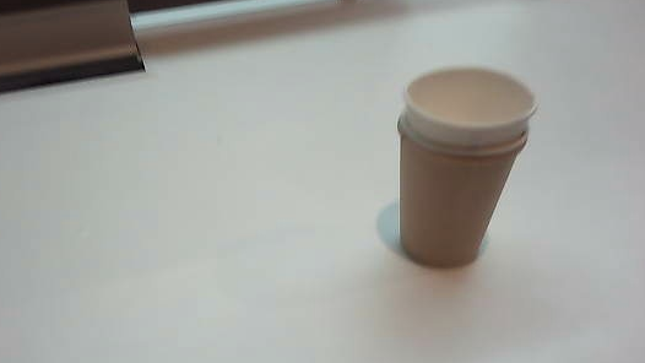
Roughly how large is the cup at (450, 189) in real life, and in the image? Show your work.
True size ≈ 12.9 cm
Edge pixels: (435, 265), (476, 69)
Apparent size = √((476 − 435)² + (265 − 69)²) = 200 px
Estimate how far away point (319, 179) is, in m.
0.47
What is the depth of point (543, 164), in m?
0.46
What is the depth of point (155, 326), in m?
0.35
